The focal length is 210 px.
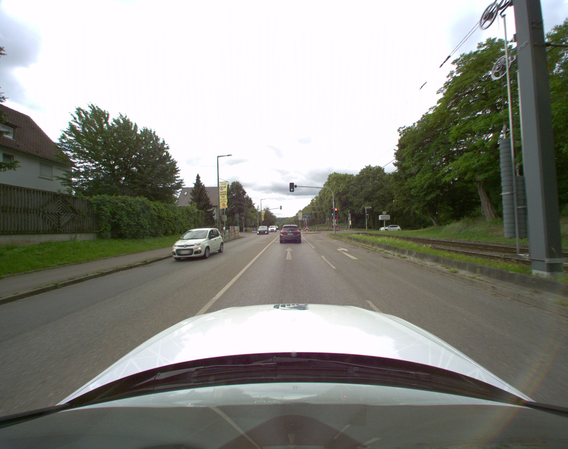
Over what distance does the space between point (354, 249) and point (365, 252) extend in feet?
4.43

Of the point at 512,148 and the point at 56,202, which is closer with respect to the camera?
the point at 512,148

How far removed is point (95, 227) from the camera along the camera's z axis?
1274cm

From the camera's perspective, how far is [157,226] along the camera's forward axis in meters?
17.3

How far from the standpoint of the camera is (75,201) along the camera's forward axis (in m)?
11.6

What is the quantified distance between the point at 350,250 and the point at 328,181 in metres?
51.9

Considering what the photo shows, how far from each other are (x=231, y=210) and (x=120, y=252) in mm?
36882

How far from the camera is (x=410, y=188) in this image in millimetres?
27942

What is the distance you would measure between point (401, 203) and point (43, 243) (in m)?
35.9

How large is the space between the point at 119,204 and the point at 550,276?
1953cm

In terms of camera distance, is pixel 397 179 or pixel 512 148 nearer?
pixel 512 148

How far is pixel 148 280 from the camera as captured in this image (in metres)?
6.43

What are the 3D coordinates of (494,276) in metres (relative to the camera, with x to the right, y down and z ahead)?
(4.95, 1.25, 5.08)

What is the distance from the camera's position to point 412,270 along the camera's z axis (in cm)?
679

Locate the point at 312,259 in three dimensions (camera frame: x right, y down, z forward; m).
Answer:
(1.05, 1.54, 9.13)

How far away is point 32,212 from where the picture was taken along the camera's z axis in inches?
379

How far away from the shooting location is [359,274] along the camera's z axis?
246 inches

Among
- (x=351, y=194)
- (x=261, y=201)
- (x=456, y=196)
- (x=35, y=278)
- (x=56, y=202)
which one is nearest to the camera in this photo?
(x=35, y=278)

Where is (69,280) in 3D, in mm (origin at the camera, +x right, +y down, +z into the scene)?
(-6683, 1741, 6504)

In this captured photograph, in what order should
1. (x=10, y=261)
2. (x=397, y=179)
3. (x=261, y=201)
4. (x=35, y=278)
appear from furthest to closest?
(x=261, y=201), (x=397, y=179), (x=10, y=261), (x=35, y=278)

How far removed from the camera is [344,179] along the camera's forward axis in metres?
53.4

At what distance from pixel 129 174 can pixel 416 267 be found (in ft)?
74.4

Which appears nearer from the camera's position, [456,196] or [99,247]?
[99,247]
